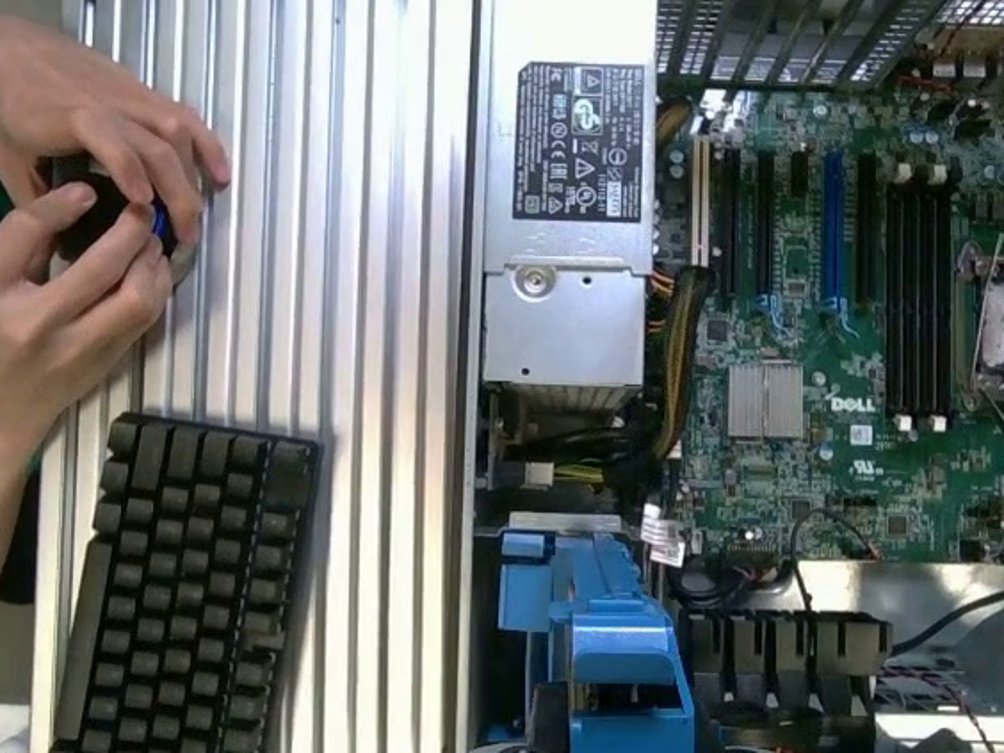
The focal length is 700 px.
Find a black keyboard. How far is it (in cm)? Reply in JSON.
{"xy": [200, 526], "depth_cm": 39.5}
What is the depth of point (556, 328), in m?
0.270
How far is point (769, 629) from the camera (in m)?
0.339
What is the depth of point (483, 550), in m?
0.282
